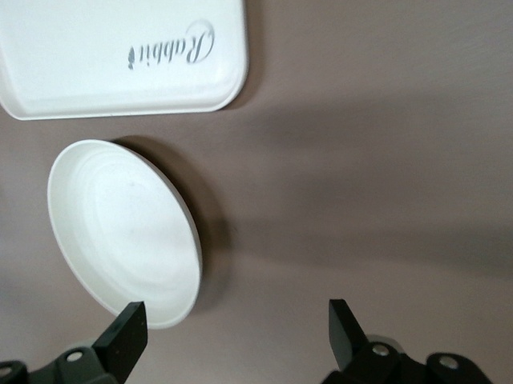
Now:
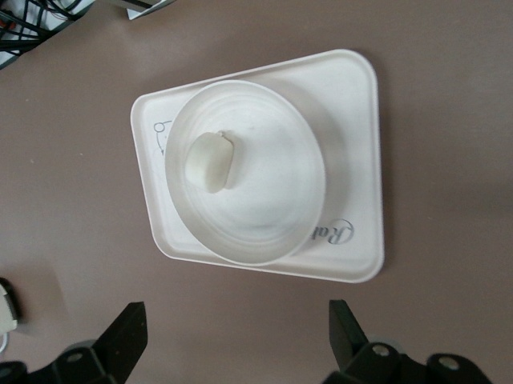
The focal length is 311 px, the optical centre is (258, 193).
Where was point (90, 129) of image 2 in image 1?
out of view
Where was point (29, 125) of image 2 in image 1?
out of view
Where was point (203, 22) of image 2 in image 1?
out of view
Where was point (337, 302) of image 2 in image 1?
on the gripper
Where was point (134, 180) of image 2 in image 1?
out of view
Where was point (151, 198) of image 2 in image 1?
out of view
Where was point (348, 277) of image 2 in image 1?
[211, 109]
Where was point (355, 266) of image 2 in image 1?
[219, 92]
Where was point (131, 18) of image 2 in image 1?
out of view
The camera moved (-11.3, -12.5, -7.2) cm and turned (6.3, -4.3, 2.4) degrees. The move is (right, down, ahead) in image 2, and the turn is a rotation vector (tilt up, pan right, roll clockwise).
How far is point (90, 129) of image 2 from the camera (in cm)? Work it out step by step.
Match in image 1: out of view, so can't triangulate
Depth ≈ 47.2 cm
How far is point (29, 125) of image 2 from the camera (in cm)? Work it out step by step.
Match in image 1: out of view, so can't triangulate
Depth ≈ 55.5 cm
